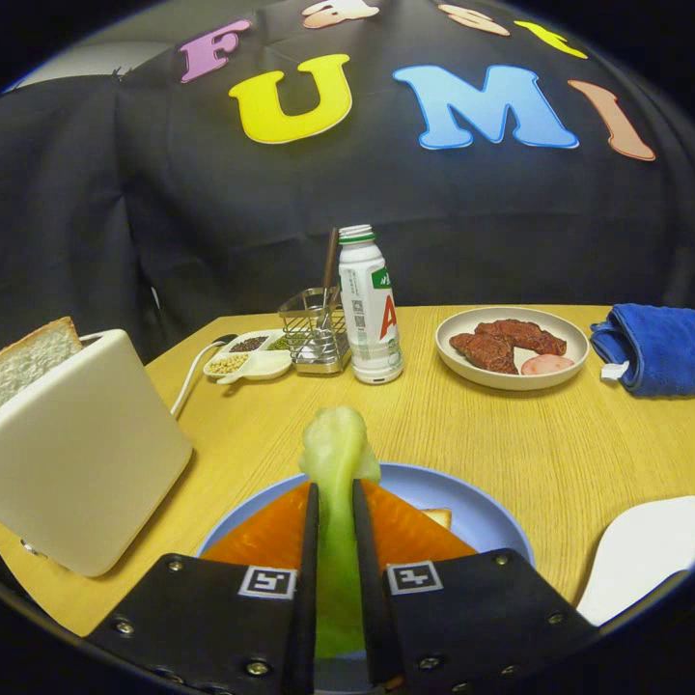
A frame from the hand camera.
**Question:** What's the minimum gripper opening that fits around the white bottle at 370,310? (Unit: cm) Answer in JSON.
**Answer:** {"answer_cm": 5.5}

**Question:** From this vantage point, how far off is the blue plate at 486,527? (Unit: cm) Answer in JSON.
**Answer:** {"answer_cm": 15.4}

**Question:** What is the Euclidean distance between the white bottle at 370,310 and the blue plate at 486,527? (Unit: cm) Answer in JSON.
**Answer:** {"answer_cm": 26.2}

